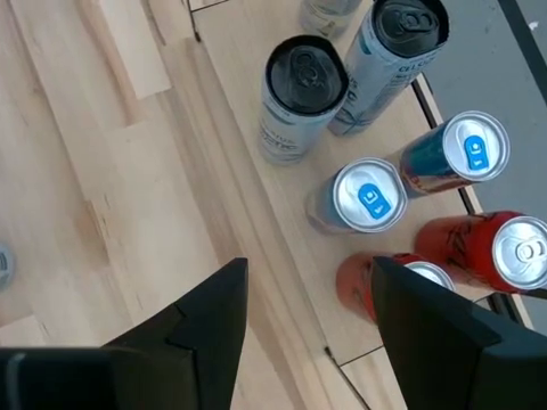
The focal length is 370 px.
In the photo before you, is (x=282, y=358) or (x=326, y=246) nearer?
(x=326, y=246)

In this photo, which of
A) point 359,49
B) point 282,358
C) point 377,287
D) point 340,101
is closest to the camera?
point 377,287

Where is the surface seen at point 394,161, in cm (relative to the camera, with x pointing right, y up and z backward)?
(11.4, 4.1, -34.3)

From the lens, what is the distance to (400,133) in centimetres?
40.3

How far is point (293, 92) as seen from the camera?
0.24 metres

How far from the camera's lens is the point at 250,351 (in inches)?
16.13

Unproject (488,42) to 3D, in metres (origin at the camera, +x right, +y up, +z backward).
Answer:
(0.815, 0.616, -1.380)

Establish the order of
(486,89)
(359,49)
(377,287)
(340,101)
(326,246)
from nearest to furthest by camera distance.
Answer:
(377,287)
(340,101)
(359,49)
(326,246)
(486,89)

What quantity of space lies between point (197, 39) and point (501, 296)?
47.0 centimetres

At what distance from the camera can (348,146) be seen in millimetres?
396

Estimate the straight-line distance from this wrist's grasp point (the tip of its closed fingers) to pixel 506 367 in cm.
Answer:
6.0

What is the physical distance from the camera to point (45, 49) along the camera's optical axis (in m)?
0.43

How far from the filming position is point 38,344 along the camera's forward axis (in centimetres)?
39.4

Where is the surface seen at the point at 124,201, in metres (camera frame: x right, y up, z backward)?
(-0.167, 0.004, -0.416)

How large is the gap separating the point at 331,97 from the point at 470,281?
7.86 inches

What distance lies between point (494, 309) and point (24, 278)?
534 mm

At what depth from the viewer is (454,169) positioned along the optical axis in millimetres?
264

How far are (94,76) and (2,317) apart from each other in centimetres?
28.2

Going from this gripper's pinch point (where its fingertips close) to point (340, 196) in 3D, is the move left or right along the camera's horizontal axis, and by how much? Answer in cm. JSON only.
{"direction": "right", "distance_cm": 3.4}

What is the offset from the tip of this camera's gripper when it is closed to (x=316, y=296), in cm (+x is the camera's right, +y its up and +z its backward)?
(3.2, -7.5, -26.8)

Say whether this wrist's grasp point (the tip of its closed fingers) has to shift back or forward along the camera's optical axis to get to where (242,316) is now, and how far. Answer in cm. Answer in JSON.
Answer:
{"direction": "back", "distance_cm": 1.9}

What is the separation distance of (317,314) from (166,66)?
0.33 meters

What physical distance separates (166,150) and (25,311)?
0.23 m

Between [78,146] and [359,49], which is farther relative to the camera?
[78,146]

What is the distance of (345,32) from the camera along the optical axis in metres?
0.40

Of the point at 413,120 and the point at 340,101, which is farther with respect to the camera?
the point at 413,120

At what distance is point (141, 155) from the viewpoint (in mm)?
423
